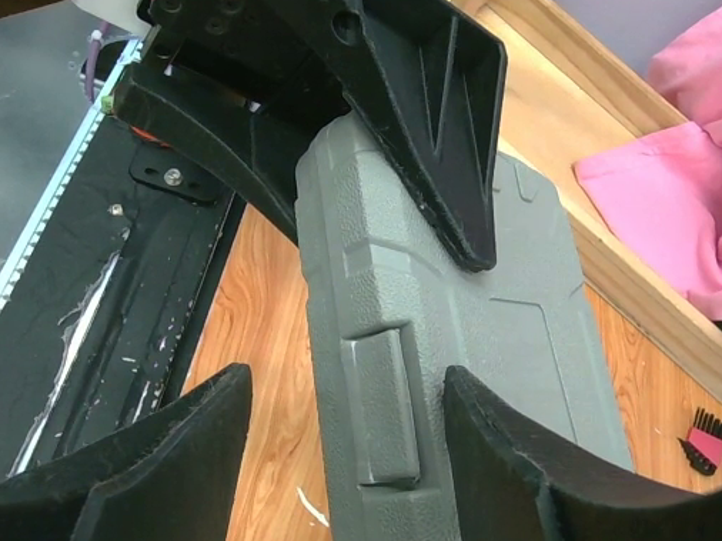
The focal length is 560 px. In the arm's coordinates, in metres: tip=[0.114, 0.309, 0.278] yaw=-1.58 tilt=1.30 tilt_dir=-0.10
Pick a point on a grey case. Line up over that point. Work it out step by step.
Grey case: at (397, 316)
Going straight down, the gripper lands at: (341, 382)
Offset right in the picture ≈ 0.011 m
Offset up in the picture ≈ 0.015 m
Picture right, in the arm's axes = (cos(yaw), sin(yaw)) = (cos(-1.58), sin(-1.58)) = (-0.009, -1.000)
Picture up, in the arm's axes = (-sin(yaw), cos(yaw)) = (1.000, -0.009)
Move = offset right × picture right + offset up × picture up = 0.011 × (-0.009, -1.000) + 0.015 × (1.000, -0.009) = (0.015, -0.011) m
New position = tip + move = (0.114, 0.309) + (0.015, -0.011) = (0.129, 0.298) m
Length of the move = √(0.015² + (-0.011)²) = 0.019 m
Lined up before moving (within 0.02 m)? 0.019 < 0.02, so yes
